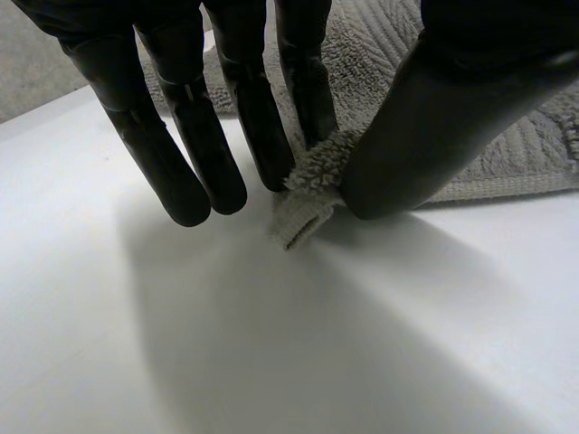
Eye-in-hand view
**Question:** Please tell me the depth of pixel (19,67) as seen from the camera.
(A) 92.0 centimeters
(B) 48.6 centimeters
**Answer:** B

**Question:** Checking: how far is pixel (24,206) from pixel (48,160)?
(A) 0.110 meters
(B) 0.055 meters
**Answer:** B

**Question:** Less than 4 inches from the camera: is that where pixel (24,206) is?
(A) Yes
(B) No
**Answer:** B

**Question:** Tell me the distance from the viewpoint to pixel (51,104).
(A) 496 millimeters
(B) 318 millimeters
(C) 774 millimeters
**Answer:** A

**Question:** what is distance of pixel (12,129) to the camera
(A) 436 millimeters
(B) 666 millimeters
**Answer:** A

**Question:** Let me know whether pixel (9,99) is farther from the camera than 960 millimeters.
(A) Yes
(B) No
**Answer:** B

